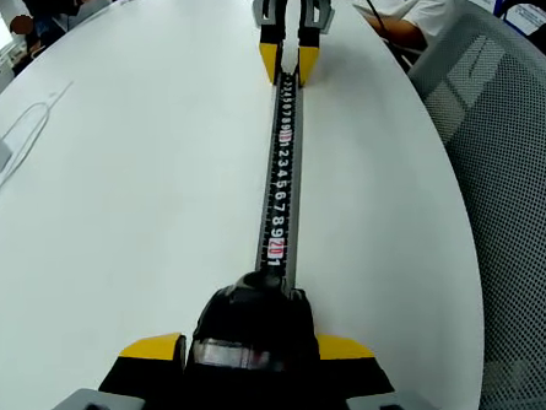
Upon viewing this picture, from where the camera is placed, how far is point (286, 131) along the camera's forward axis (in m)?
0.23

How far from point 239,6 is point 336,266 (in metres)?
0.61

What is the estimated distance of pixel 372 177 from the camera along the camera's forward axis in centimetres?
20.7

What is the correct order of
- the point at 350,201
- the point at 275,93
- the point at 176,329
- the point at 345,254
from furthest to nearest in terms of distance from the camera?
the point at 275,93
the point at 350,201
the point at 345,254
the point at 176,329

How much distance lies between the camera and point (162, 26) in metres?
0.45

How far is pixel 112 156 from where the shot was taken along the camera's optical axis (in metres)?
0.23

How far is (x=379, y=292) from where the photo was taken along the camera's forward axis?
0.16 meters

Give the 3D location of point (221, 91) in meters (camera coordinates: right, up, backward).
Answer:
(-0.058, 0.133, -0.279)

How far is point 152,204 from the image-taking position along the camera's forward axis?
199 millimetres

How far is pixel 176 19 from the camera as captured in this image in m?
0.47

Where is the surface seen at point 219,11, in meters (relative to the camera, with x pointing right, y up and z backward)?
(-0.115, 0.450, -0.470)

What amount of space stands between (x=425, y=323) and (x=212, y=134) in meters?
0.24

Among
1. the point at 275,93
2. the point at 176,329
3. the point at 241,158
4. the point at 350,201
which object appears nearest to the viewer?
the point at 176,329

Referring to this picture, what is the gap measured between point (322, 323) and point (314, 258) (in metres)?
0.04

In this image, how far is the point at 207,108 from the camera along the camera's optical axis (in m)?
0.26

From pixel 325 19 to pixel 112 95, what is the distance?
30.3 cm

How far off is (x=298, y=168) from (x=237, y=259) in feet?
0.29

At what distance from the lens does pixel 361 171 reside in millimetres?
211

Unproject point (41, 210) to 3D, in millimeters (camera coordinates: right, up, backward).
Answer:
(-253, -2, -201)

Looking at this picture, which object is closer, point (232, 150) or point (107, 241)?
point (107, 241)

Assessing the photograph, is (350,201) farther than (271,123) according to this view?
No

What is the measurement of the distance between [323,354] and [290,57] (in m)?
0.35

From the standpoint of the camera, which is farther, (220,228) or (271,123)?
(271,123)
